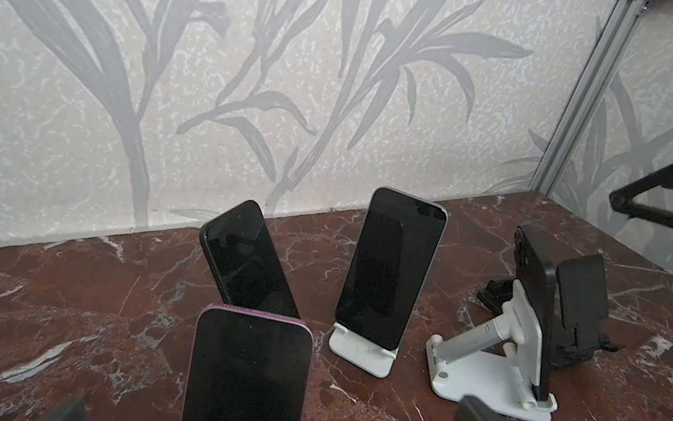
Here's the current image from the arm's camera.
> Determine whether the spot at pixel x=529, y=46 is positioned at a distance of less than 0.4 meters from the camera.
No
> How far is the spot at pixel x=657, y=401 from me, looking through this camera?
~0.469 meters
> Which is closest to the camera between the spot at pixel x=90, y=241 and the spot at pixel x=576, y=14?
The spot at pixel x=90, y=241
> What is the Euclidean distance between the spot at pixel x=519, y=71 and the spot at pixel x=657, y=401?
~0.498 meters
> Say which is more distant from the camera: the spot at pixel x=77, y=288 or the spot at pixel x=64, y=232.
The spot at pixel x=64, y=232
> I'd like the distance from the camera to the spot at pixel x=519, y=71.
~0.737 meters
> Between the spot at pixel x=529, y=46 and the spot at pixel x=64, y=232, how far is it?
~0.807 meters
> How far is it from the spot at pixel x=77, y=288 over to the spot at pixel x=576, y=14?
~0.873 meters
